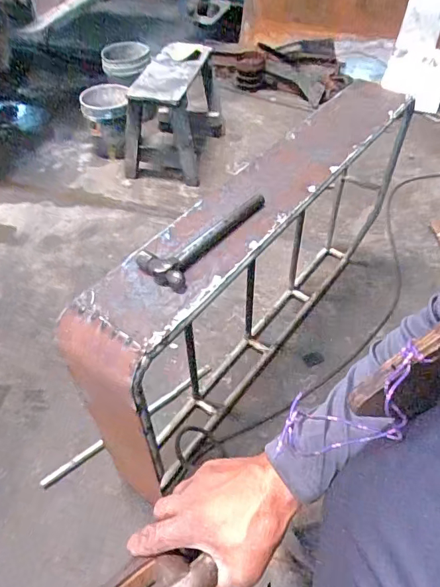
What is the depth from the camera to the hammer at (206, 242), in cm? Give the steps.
Opposite edges: (137, 265), (264, 203)
Actual size parallel to the image plane ≈ 29.7 cm
Size in the image = √((264 − 137)² + (265 − 203)²) = 141 px
Focal length ≈ 430 px
Distance = focal length × actual size / size in the image = 430 × 29.7 / 141 = 90.6 cm
